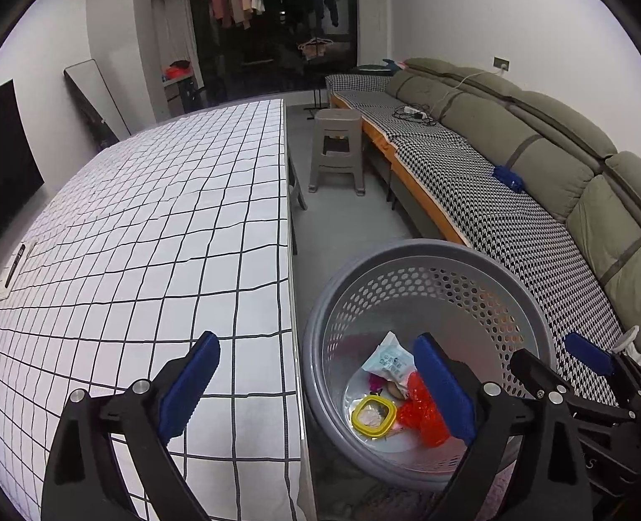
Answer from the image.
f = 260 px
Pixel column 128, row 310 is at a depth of 0.201 meters.
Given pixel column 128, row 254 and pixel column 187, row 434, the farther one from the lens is pixel column 128, row 254.
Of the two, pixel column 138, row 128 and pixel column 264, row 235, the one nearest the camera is pixel column 264, row 235.
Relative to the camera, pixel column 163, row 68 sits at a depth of 2.027 meters.
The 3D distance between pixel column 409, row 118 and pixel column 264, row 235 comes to 1.731 meters.
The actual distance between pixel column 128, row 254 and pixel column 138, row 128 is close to 2.295 meters.
